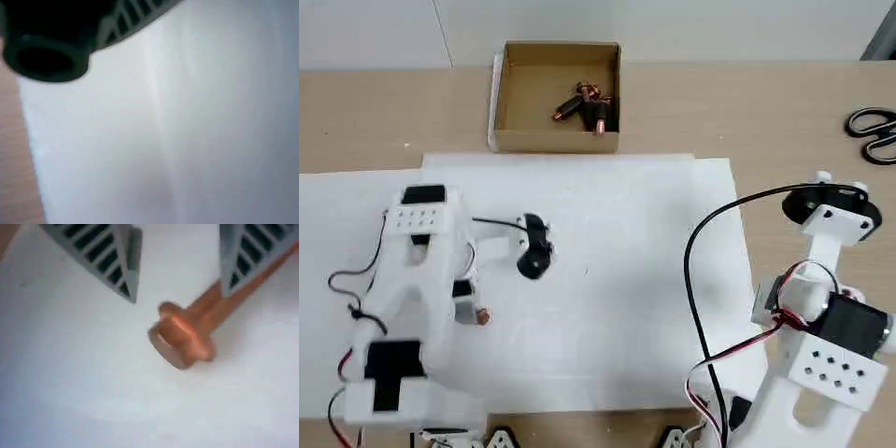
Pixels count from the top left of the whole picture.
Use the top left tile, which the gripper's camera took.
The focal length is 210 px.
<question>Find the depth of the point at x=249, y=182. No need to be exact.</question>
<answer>Close to 25 centimetres.</answer>
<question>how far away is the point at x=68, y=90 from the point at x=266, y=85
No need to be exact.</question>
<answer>roughly 22 centimetres</answer>
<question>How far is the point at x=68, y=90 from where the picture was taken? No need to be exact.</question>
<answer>Approximately 24 centimetres.</answer>
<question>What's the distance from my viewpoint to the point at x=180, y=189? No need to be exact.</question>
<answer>It's about 25 centimetres away.</answer>
